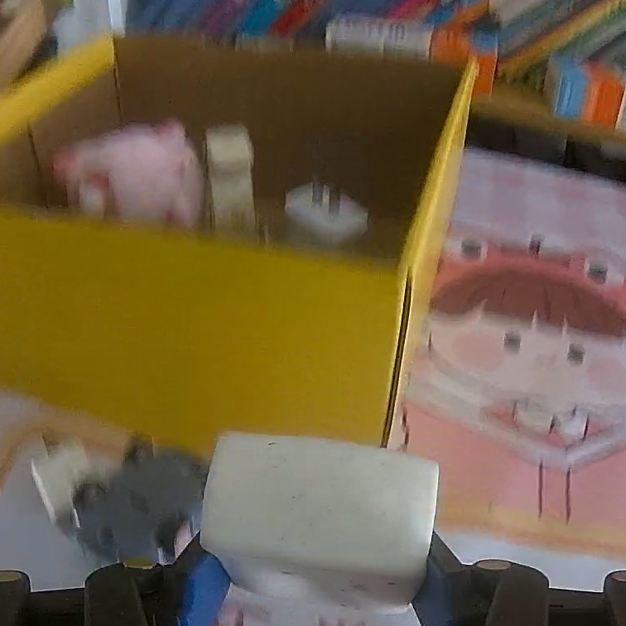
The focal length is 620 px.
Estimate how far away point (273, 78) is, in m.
0.338
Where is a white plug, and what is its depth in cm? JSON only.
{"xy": [57, 482], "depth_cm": 22.9}
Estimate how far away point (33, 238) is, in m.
0.197
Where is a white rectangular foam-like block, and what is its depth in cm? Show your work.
Position in the image: (322, 523)
Endpoints: (205, 497), (432, 535)
Span in pixels = √((432 − 205)² + (535 − 497)²) = 230 px
Actual span ≈ 4.6 cm
Depth = focal length × actual span ÷ span in pixels = 620 × 4.6 ÷ 230 = 12.4 cm
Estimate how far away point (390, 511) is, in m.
0.119
